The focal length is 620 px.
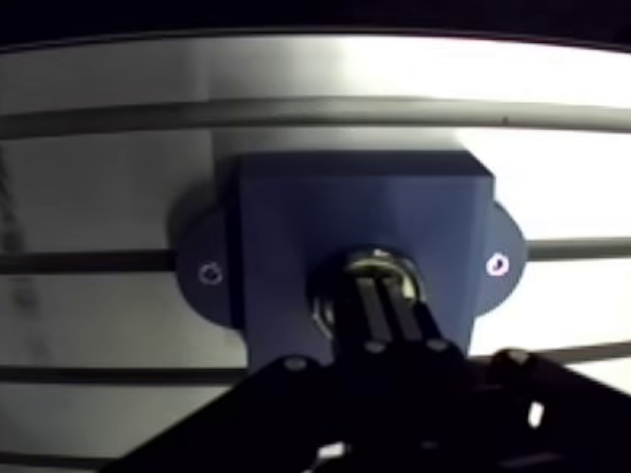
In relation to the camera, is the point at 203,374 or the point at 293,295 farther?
the point at 203,374

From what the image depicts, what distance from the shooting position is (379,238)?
180 mm

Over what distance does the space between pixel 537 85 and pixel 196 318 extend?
141mm

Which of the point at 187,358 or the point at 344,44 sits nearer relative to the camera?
the point at 344,44

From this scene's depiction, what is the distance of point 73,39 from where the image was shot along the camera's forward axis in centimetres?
17.2

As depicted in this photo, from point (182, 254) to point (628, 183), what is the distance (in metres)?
0.162

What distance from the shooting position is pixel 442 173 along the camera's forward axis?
177mm

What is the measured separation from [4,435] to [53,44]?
0.553ft

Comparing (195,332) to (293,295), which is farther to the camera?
(195,332)

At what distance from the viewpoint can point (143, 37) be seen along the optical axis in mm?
173

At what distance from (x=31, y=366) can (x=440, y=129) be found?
179 mm

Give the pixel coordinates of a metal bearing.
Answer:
(370, 262)

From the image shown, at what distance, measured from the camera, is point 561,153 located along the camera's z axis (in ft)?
0.658

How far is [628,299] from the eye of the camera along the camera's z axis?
0.757 feet

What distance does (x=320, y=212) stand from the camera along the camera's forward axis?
17.5 cm

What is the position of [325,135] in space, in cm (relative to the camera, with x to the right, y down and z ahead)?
(0.3, -3.1, 19.0)

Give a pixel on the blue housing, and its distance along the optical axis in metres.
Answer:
(281, 233), 0.176 metres

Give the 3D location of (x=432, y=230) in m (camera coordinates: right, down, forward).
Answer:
(0.035, -0.002, 0.181)

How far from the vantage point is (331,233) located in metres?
0.178
